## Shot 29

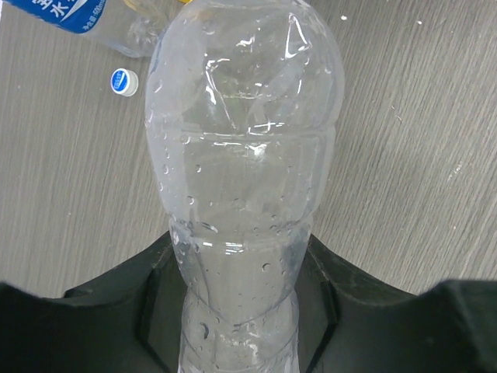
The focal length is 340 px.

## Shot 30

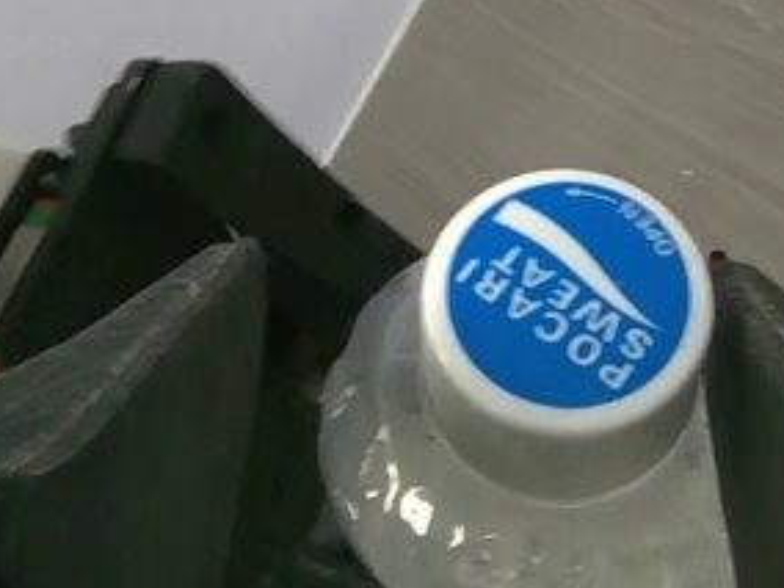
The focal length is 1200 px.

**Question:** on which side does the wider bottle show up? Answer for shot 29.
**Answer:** Left.

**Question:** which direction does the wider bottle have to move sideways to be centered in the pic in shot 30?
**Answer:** Left.

